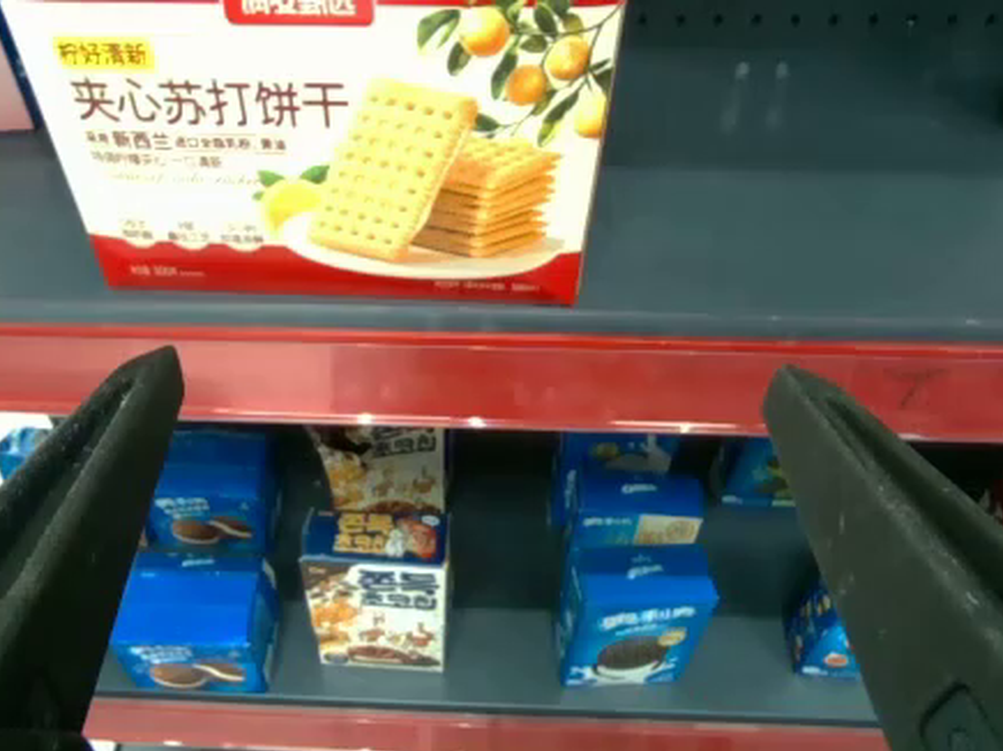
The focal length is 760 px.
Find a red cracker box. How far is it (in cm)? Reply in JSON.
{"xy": [337, 148], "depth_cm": 26.2}
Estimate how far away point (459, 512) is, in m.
0.742
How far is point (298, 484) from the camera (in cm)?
76.2
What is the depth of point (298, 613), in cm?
67.1
